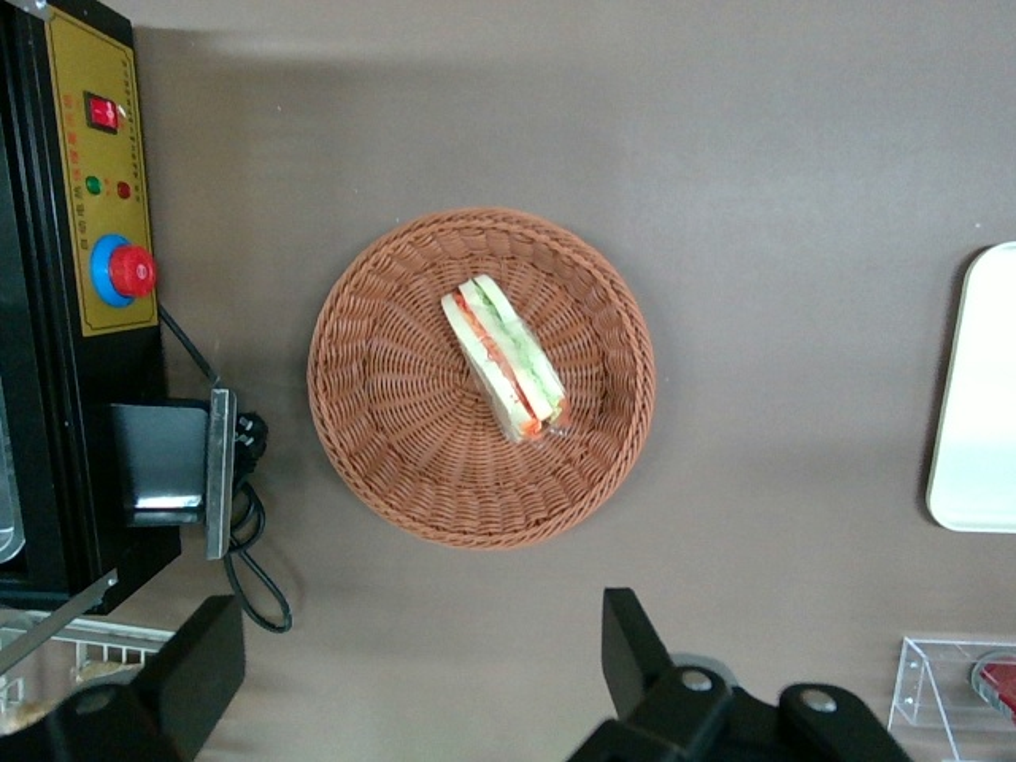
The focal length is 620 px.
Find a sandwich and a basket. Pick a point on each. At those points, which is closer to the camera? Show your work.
Sandwich: pixel (505, 357), depth: about 49.9 cm
Basket: pixel (399, 399), depth: about 56.9 cm
Depths: 49.9 < 56.9
Closer to the camera: sandwich
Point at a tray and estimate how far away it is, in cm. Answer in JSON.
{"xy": [977, 399], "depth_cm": 56.0}
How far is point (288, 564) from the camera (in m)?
0.619
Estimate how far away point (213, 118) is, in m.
0.544
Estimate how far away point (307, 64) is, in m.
0.533
